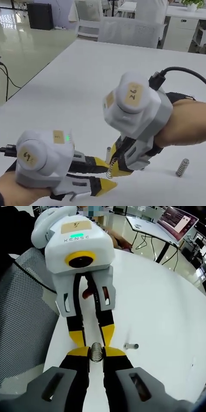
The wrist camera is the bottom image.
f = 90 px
The pin seen at column 130, row 346 has a depth from the camera of 17.7 centimetres.
The point at column 65, row 309 has a depth from the camera of 12.0 centimetres.
The spring seen at column 97, row 352 has a depth from the camera of 10.5 centimetres.
The point at column 138, row 353 has a depth from the camera of 20.8 centimetres.
The point at column 127, row 368 has a depth from the camera of 6.3 centimetres.
